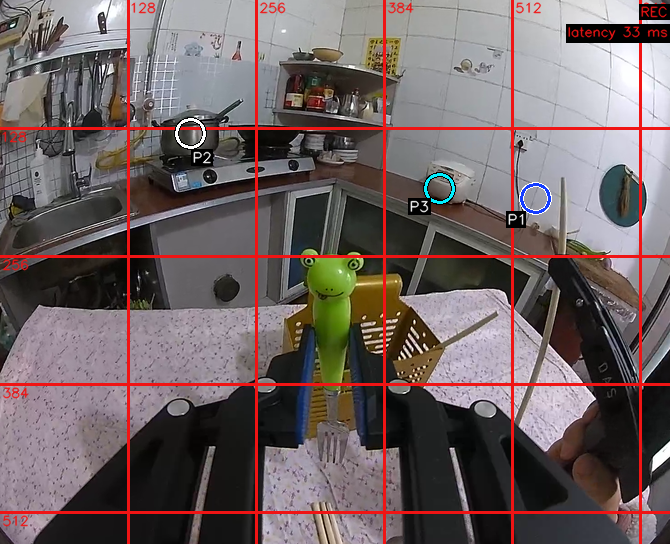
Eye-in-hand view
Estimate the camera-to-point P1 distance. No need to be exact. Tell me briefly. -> About 1235 millimetres from the camera.
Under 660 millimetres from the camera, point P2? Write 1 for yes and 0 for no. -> 0
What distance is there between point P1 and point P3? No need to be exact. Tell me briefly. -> About 611 millimetres apart.
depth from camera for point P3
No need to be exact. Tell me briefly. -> Approximately 1245 millimetres.
